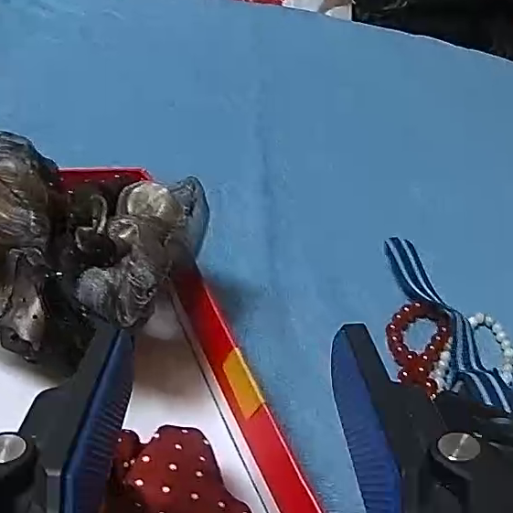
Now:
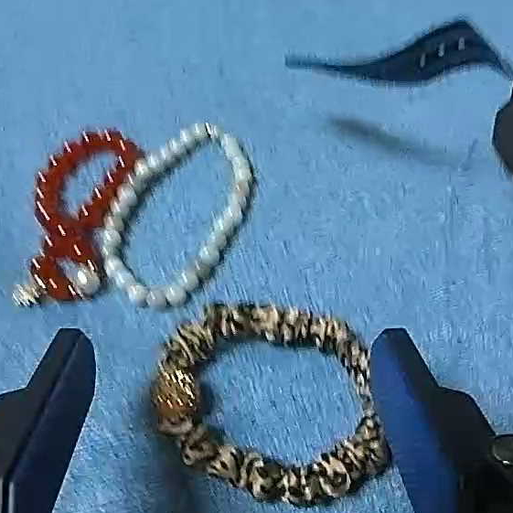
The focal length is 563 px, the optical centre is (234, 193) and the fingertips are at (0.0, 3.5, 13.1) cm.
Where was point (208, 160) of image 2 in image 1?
[487, 339]
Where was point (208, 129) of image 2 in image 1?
[486, 317]
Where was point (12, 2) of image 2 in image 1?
[322, 163]
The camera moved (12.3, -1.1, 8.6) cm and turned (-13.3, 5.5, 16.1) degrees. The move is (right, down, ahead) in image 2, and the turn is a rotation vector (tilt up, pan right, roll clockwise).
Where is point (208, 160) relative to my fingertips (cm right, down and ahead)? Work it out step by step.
In image 1: (487, 339)
Lens distortion: too large to triangulate
Depth by eye ≈ 19.7 cm
Right of the camera = (x - centre x) * depth / focal length = (208 - 234) * 19.7 / 563 = -0.9 cm
Down from the camera = (y - centre y) * depth / focal length = (160 - 193) * 19.7 / 563 = -1.2 cm
From the fingertips = (right, down, depth) - fingertips = (-0.9, -1.2, 19.7) - (0.0, 3.5, 13.1) = (-0.9, -4.7, 6.6) cm
Would closing now pinch that exact spot? no
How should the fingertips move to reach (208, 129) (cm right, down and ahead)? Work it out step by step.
In image 1: (486, 317)
Lens distortion: too large to triangulate
Depth by eye ≈ 20.5 cm
Right of the camera = (x - centre x) * depth / focal length = (208 - 234) * 20.5 / 563 = -0.9 cm
Down from the camera = (y - centre y) * depth / focal length = (129 - 193) * 20.5 / 563 = -2.3 cm
From the fingertips = (right, down, depth) - fingertips = (-0.9, -2.3, 20.5) - (0.0, 3.5, 13.1) = (-0.9, -5.8, 7.4) cm
Would closing now pinch that exact spot? no
